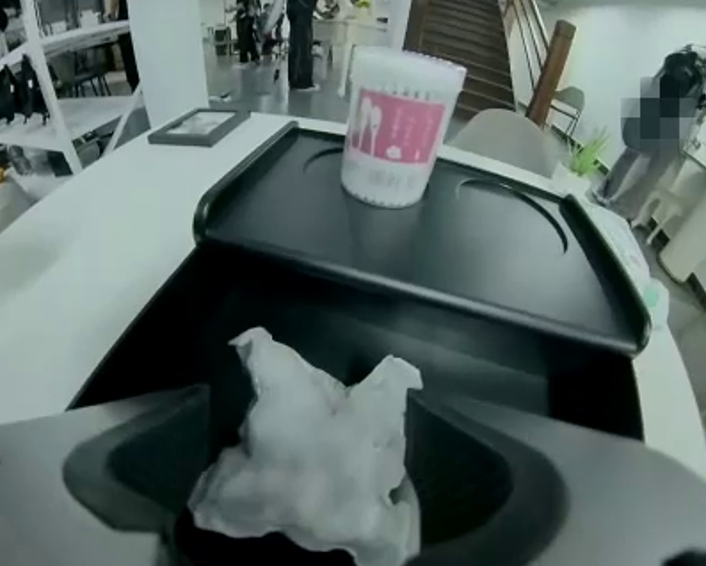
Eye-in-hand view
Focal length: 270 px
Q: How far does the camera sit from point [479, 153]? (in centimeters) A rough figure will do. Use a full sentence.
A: Measured from the camera, point [479, 153] is 79 centimetres away.
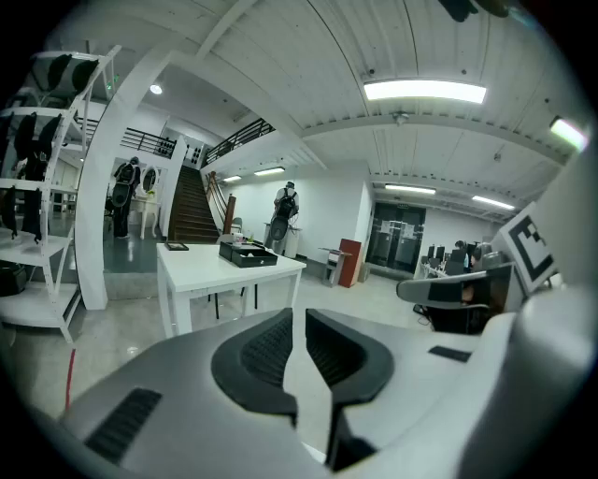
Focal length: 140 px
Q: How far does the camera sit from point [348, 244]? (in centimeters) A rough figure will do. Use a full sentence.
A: Measured from the camera, point [348, 244] is 296 centimetres away.
